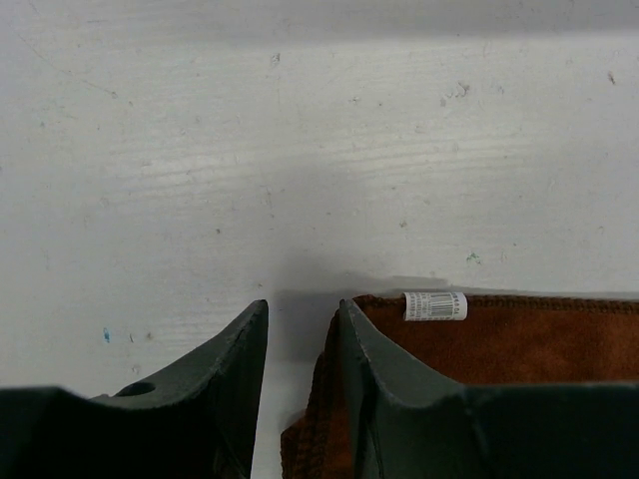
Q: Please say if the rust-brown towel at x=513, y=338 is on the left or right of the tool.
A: right
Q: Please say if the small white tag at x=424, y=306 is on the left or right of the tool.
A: right
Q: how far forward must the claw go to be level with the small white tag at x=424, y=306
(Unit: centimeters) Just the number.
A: 0.6
